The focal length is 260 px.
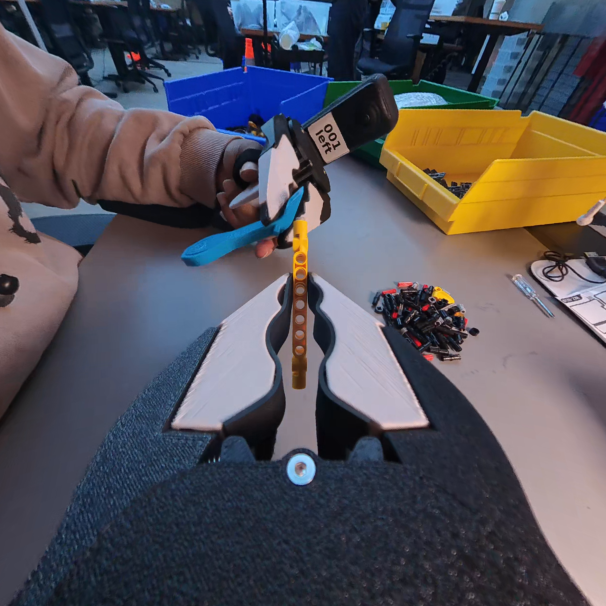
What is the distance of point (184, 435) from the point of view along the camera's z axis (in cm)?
6.1

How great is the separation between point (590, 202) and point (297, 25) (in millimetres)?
2766

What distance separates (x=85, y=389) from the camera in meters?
0.190

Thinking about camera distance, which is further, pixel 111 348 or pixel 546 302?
pixel 546 302

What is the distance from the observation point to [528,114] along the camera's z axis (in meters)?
4.162

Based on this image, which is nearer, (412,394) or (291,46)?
(412,394)

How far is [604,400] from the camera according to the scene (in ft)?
0.683

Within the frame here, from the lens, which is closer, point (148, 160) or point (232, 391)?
point (232, 391)

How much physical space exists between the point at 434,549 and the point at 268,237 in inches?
6.28

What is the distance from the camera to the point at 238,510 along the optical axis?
4.6 cm

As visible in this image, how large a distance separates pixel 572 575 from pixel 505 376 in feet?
0.387

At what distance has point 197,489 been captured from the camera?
0.160 ft

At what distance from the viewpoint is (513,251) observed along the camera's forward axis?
34.3 centimetres

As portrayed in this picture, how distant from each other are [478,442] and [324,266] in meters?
0.250

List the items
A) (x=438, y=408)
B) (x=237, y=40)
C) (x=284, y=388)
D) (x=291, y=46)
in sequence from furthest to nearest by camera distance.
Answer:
(x=237, y=40) → (x=291, y=46) → (x=284, y=388) → (x=438, y=408)

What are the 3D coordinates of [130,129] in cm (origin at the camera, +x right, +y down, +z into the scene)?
(-18.5, -18.7, 27.9)

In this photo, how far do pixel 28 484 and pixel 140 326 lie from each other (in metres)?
0.116

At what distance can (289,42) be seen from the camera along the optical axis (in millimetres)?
1988

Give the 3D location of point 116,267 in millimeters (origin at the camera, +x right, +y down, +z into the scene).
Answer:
(-199, -38, 277)

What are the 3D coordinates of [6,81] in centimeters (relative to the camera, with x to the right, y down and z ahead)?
(-27.7, -20.7, 24.3)

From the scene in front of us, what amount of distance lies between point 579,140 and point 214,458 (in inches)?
25.61

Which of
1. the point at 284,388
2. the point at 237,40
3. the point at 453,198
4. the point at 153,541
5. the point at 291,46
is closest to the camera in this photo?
the point at 153,541

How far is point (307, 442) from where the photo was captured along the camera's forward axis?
6.90 inches
